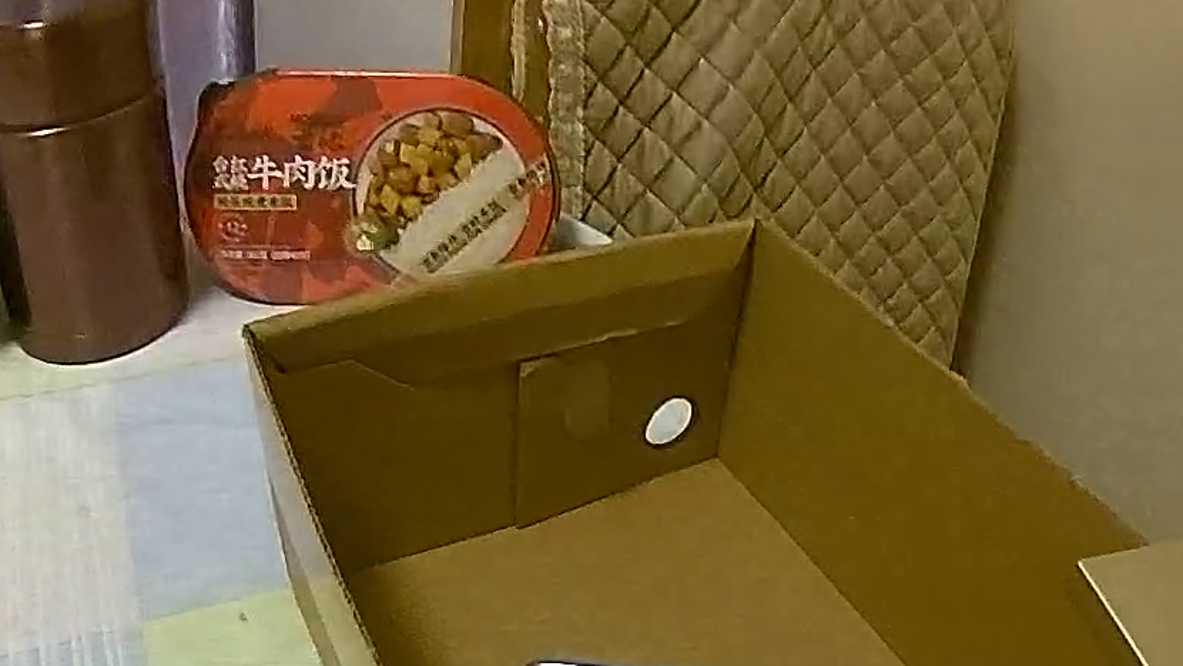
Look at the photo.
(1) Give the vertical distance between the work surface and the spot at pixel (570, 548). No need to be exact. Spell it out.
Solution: zero centimetres
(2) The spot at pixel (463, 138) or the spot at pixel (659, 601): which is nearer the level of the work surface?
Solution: the spot at pixel (659, 601)
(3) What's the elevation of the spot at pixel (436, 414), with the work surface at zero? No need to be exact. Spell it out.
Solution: eight centimetres
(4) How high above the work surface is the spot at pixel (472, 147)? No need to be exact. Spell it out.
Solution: ten centimetres
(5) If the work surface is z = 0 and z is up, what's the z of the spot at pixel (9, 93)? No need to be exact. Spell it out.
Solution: sixteen centimetres
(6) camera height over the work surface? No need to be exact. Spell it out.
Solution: thirty-three centimetres
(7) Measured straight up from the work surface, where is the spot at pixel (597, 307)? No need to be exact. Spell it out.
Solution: eleven centimetres
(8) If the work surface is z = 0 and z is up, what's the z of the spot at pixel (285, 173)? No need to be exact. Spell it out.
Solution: eight centimetres
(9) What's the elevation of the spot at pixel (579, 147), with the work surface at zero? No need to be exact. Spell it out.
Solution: six centimetres
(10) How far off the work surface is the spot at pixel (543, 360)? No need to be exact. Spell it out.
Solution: nine centimetres
